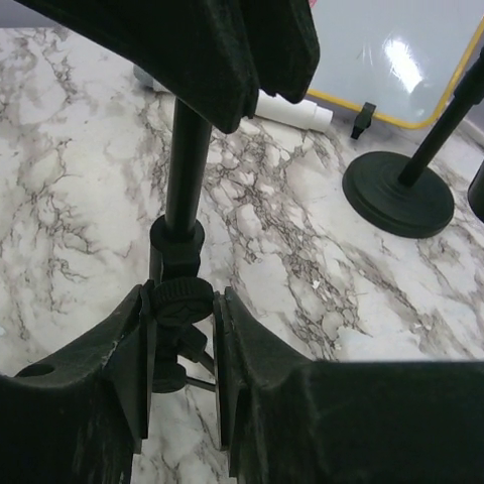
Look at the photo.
How far apart are the jaw tips and the round-base mic holder at (x=414, y=212)?
A) 0.069 m
B) 0.311 m
C) 0.147 m
D) 0.658 m
B) 0.311 m
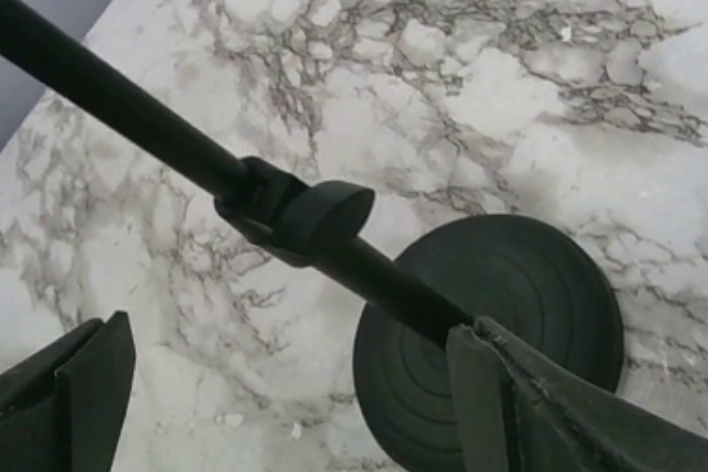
How far apart are the jaw tips and the round-base mic holder at (x=511, y=269)?
A) 0.284 m
B) 0.497 m
C) 0.093 m
D) 0.163 m
D) 0.163 m
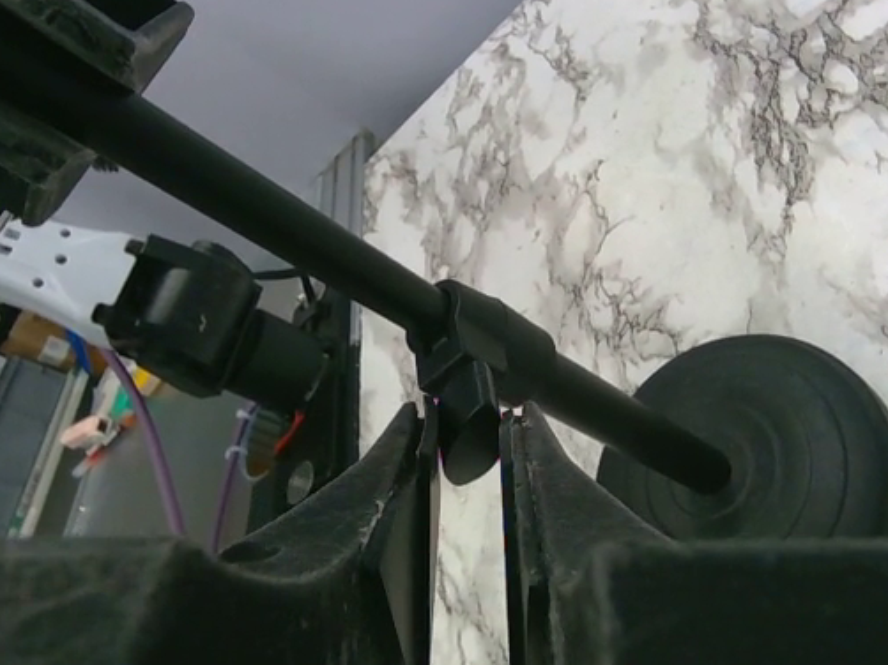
How far apart are the jaw tips and the round-base mic holder at (x=812, y=446)?
A) 0.217 m
B) 0.124 m
B) 0.124 m
